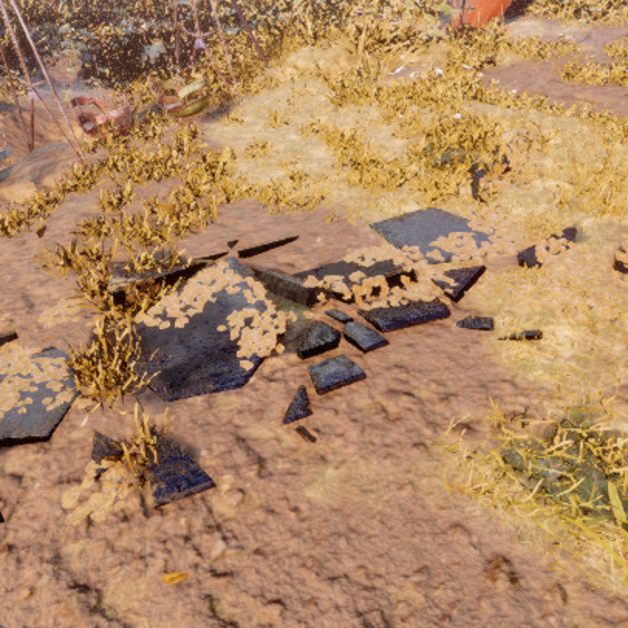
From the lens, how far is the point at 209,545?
477 centimetres

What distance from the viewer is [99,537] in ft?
15.9

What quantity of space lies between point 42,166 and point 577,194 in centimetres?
1271

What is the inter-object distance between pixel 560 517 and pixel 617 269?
4.09 meters

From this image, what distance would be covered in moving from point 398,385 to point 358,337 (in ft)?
2.92

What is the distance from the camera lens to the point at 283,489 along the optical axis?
5.20 metres

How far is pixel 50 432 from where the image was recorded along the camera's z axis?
571 cm

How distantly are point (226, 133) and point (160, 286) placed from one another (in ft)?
24.8

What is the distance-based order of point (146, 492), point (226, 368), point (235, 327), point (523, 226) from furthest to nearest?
point (523, 226), point (235, 327), point (226, 368), point (146, 492)

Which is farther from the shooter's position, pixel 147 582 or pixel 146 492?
pixel 146 492

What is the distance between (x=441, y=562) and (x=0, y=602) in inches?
158

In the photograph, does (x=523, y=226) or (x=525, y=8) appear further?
(x=525, y=8)

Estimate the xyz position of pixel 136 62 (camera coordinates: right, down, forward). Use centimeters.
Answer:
(-805, -1137, 2134)

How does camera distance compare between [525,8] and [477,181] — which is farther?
[525,8]

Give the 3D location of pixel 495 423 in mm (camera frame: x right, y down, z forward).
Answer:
(1959, 1182, 5667)

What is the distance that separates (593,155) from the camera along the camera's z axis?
10091 millimetres

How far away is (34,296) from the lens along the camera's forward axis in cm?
800

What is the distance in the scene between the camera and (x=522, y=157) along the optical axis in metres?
10.4

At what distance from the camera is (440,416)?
19.3 ft

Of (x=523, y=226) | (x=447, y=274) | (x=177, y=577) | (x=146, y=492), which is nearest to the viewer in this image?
(x=177, y=577)

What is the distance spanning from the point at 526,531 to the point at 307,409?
243cm

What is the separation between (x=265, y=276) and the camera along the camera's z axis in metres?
8.04

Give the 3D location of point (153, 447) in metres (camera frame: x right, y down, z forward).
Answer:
(-1.73, 1.42, 5.21)
